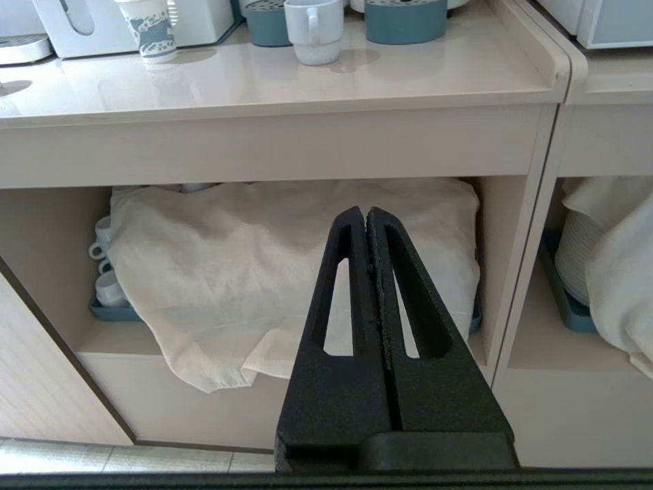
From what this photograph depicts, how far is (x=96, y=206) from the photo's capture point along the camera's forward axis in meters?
0.951

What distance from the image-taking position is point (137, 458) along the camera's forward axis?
3.639ft

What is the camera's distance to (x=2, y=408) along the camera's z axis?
105.2 centimetres

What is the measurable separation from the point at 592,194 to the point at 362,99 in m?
0.457

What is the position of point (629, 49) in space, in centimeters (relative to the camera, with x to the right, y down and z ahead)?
(35.9, -23.2, 51.5)

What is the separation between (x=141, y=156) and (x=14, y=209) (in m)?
0.355

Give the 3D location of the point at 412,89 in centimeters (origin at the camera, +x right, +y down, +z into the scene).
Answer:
(9.5, -17.1, 48.4)

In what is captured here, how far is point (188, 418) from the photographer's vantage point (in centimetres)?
100.5

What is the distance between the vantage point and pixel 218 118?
1.676 ft

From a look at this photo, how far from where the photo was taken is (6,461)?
1.137 metres

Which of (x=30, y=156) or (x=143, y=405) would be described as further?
(x=143, y=405)

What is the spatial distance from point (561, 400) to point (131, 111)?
84.1 centimetres

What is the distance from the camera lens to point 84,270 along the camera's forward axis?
917 millimetres

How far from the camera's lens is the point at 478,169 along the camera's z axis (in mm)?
524

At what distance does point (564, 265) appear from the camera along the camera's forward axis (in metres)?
0.841

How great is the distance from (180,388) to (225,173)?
1.835 feet

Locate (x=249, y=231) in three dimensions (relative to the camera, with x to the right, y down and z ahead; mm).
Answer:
(-137, -24, 788)

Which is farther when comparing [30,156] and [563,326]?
[563,326]

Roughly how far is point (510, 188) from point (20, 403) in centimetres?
114.7

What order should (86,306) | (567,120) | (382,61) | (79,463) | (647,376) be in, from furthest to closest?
(79,463)
(86,306)
(647,376)
(382,61)
(567,120)

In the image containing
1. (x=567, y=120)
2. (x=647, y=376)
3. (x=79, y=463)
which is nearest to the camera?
(x=567, y=120)

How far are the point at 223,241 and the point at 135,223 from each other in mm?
200
